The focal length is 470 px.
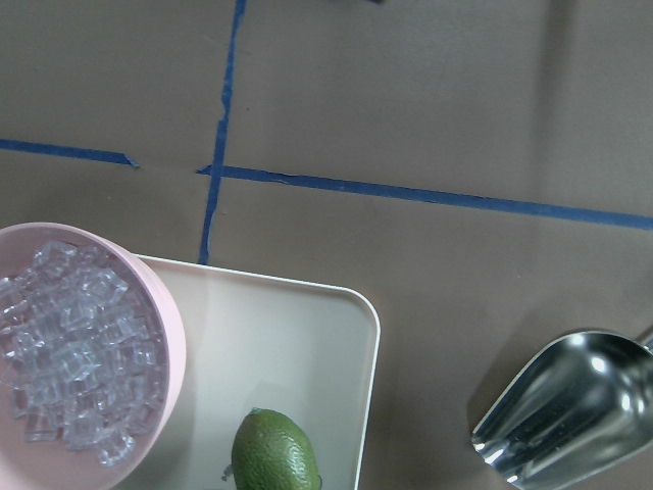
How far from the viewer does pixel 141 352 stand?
1.216 feet

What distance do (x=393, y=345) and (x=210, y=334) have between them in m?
0.16

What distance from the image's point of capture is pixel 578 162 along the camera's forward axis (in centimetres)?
38.5

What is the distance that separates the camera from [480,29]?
0.40m

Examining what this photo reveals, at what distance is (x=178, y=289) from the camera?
0.43m

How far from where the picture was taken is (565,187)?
38.6 centimetres

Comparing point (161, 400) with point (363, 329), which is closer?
point (161, 400)

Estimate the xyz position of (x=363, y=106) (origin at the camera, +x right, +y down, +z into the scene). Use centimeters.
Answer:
(3.1, -11.9, 41.1)

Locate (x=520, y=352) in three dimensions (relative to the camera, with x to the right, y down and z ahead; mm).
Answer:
(158, 89, 386)

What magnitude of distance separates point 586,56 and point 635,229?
0.15 metres

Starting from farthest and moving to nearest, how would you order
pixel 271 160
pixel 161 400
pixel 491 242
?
pixel 271 160, pixel 491 242, pixel 161 400

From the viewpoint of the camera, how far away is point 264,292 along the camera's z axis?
41.5 cm

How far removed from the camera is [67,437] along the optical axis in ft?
1.25

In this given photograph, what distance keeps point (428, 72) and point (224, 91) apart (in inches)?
7.13

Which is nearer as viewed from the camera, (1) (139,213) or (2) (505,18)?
(2) (505,18)

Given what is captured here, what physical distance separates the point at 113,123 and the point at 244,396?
0.28 metres

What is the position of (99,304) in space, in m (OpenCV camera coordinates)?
(-0.180, 0.048, 0.372)

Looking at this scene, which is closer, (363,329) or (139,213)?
(363,329)

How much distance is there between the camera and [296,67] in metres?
0.42

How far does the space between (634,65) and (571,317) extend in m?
0.21

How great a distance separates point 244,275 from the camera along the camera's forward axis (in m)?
0.42

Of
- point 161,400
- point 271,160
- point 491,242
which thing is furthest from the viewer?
point 271,160

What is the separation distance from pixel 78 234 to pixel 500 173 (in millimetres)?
333
